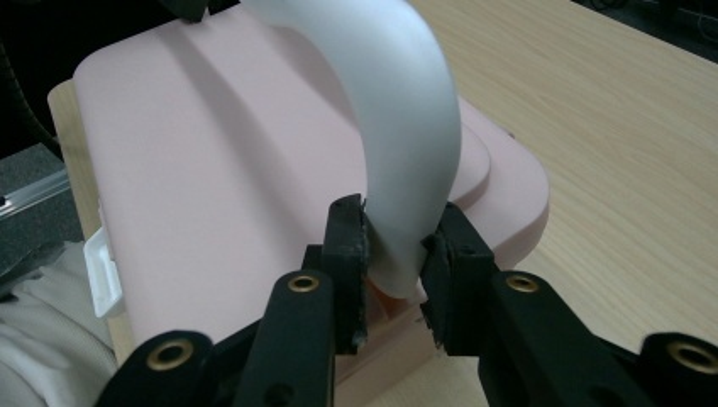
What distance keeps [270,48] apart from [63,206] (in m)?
1.202

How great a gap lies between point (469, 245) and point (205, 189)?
109 mm

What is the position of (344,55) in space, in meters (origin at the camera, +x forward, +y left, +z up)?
(0.071, 0.002, 0.029)

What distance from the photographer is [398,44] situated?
0.218 ft

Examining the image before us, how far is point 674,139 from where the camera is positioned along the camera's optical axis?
32.1 centimetres

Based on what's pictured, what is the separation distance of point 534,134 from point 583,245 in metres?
0.114

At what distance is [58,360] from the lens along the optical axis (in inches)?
11.80

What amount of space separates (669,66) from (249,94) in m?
0.427

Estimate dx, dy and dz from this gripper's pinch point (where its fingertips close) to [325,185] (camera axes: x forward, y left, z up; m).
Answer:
(0.031, 0.021, 0.015)

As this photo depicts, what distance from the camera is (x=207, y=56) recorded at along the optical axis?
0.660ft

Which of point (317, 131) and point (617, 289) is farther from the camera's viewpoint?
point (617, 289)

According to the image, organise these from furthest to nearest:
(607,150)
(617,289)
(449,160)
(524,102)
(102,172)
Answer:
(524,102)
(607,150)
(617,289)
(102,172)
(449,160)

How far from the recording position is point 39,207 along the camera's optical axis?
1076 millimetres

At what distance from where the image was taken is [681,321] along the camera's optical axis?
240 millimetres

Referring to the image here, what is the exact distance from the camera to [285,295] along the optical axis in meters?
0.067

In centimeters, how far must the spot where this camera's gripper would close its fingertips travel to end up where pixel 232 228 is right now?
5.5

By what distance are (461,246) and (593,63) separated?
41.3 centimetres

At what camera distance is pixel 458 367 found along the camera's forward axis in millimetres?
238

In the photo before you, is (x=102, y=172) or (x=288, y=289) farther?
(x=102, y=172)

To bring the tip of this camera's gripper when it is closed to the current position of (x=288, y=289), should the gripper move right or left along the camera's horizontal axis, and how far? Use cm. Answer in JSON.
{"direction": "left", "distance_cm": 2.2}

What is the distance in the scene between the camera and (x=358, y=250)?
0.077m

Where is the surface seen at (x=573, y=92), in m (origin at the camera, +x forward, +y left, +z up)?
(0.364, -0.215, 0.112)

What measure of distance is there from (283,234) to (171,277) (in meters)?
0.036

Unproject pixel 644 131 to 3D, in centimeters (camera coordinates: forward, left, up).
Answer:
(32.9, -25.9, 6.6)

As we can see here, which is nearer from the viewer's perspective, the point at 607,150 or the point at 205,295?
the point at 205,295

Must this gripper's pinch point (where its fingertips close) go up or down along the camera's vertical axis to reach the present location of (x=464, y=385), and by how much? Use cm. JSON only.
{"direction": "down", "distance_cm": 10.6}

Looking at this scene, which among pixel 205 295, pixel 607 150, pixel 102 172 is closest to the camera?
pixel 205 295
